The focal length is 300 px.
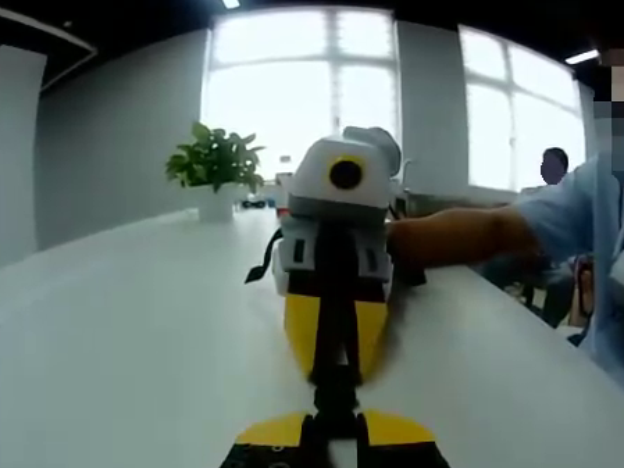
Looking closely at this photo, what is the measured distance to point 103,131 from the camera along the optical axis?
237.4 centimetres

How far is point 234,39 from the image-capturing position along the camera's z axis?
7.732ft

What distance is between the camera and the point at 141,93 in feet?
7.67

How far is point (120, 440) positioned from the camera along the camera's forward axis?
3.69 inches

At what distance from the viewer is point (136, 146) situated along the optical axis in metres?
2.41

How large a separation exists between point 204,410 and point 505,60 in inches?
137.35

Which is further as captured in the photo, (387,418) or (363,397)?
(363,397)

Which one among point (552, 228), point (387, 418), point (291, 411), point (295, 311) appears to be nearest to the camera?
point (387, 418)

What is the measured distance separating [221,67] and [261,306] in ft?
9.37

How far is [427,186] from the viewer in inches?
96.00

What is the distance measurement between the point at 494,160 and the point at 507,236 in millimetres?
2614

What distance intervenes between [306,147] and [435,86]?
1.33 metres

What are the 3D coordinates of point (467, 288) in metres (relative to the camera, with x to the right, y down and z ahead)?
(0.172, 0.056, 0.290)

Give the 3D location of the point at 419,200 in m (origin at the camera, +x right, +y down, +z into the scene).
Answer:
(0.893, -0.300, 2.364)

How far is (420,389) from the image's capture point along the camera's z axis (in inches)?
5.41

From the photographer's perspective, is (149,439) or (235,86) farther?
(235,86)

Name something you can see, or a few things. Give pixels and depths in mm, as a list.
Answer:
- white worktop (77,349): 171 mm

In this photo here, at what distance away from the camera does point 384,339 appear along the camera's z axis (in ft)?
0.64
